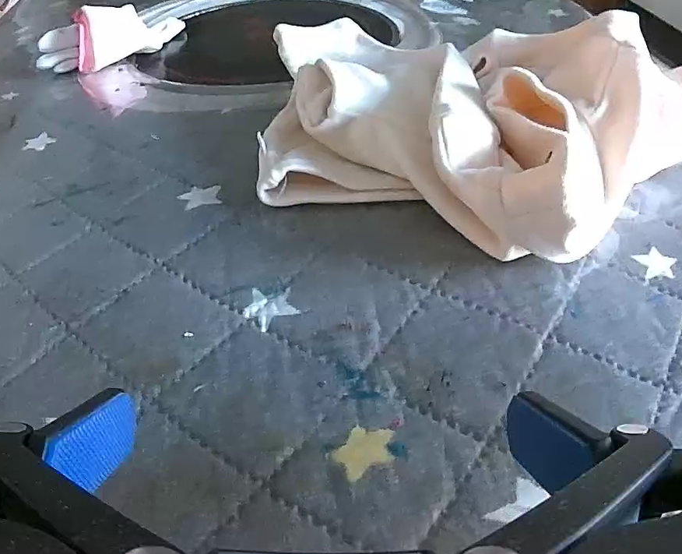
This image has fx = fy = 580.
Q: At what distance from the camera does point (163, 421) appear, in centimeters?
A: Roughly 20.0 centimeters.
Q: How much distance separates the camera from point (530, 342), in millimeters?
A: That's 223 millimeters.
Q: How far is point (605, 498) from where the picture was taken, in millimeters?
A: Close to 73 millimeters.
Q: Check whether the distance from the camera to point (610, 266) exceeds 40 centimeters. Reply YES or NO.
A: NO
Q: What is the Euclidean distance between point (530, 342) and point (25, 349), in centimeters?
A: It comes to 21.2 centimeters.
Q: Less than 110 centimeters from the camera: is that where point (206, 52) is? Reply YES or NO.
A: YES
